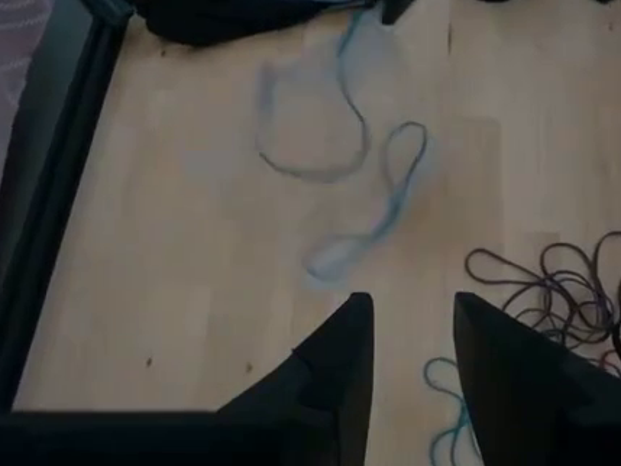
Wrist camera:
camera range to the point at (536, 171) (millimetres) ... 354
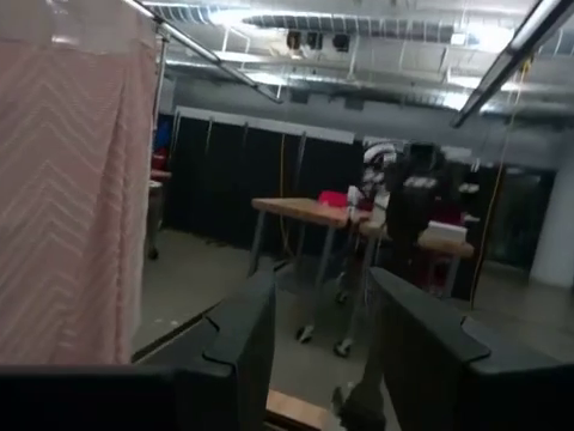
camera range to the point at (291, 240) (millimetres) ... 4884
